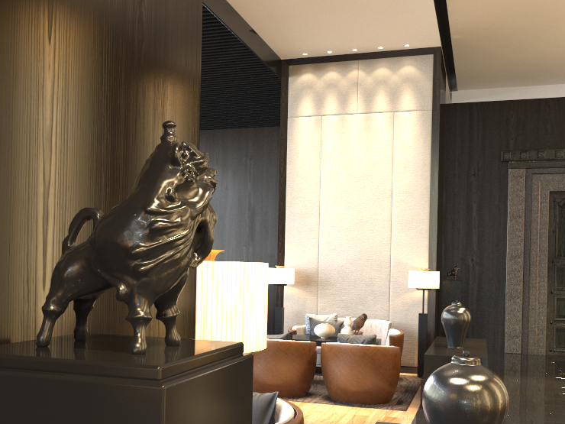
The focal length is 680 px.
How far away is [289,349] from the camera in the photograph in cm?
663

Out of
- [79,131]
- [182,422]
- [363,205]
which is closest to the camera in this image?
[182,422]

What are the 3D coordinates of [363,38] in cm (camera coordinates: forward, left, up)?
(865, -100, 213)

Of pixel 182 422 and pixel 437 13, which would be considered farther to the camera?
pixel 437 13

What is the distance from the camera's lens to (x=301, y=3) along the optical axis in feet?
24.8

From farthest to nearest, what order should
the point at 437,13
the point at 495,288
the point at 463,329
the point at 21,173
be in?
the point at 495,288 → the point at 437,13 → the point at 463,329 → the point at 21,173

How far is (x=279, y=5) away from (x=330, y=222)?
2913 mm

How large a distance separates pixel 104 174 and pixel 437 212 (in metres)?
8.11

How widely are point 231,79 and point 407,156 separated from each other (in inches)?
105

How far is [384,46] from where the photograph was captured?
893 cm

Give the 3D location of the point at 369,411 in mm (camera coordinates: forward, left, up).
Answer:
(6205, -816, -1854)

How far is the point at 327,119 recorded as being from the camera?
927 centimetres

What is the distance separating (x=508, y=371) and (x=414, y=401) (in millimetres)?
2816

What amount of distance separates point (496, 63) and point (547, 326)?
14.2 feet

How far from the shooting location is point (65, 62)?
93 cm

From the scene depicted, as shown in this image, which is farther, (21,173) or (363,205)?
(363,205)

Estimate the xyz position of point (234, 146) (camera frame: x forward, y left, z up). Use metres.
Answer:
(12.85, 0.90, 1.23)

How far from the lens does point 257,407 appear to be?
3.50 metres

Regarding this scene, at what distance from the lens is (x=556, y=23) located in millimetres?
8687

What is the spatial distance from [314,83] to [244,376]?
8.84 m

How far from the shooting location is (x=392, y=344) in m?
7.98

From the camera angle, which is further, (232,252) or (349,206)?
(232,252)

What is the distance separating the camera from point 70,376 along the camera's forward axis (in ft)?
1.93
